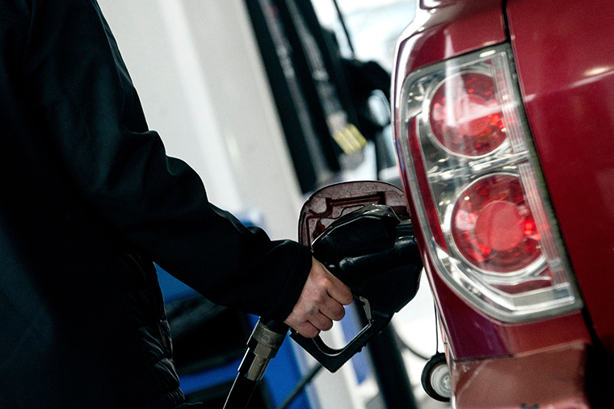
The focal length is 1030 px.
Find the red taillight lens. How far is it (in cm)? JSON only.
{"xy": [481, 188], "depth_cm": 129.6}
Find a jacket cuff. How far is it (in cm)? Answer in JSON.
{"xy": [292, 285], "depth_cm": 153.8}
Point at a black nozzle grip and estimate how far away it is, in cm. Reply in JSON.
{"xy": [346, 351], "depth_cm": 154.8}
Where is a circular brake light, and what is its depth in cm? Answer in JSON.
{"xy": [495, 225], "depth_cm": 129.5}
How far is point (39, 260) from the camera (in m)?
1.420
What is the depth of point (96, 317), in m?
1.461
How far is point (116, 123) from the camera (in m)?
1.454
